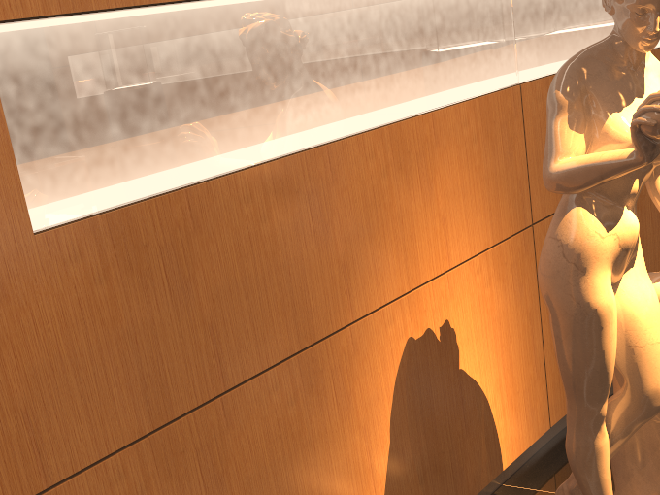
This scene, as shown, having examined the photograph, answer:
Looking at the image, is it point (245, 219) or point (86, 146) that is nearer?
point (86, 146)

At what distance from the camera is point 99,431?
1.82 metres

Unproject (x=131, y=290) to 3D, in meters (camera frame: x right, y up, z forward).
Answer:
(-0.43, -0.09, 1.87)

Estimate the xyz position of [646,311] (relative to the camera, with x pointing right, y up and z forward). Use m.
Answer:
(0.88, -0.18, 2.41)

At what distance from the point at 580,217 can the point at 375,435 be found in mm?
869

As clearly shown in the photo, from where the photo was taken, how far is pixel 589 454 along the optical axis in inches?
98.0

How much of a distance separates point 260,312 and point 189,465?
0.41 m

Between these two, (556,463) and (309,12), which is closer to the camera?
(309,12)

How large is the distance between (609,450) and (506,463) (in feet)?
2.25

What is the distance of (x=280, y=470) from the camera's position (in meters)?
2.26

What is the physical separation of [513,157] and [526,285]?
0.48 meters

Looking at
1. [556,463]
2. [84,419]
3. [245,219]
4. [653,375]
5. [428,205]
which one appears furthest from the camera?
[556,463]

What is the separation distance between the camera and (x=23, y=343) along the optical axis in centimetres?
168

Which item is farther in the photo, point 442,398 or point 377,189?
point 442,398

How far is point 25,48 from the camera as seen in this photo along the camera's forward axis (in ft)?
5.45

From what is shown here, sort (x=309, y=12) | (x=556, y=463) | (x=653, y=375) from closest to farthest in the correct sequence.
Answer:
(x=309, y=12)
(x=653, y=375)
(x=556, y=463)

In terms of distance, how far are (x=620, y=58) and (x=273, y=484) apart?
4.69 ft

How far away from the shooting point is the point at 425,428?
9.02 feet

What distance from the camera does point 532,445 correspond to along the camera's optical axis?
11.2 ft

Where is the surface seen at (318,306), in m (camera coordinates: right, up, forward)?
(-0.03, -0.16, 2.33)

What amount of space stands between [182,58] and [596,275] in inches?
46.9

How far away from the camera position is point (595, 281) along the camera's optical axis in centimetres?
228

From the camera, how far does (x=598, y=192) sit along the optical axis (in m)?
2.28
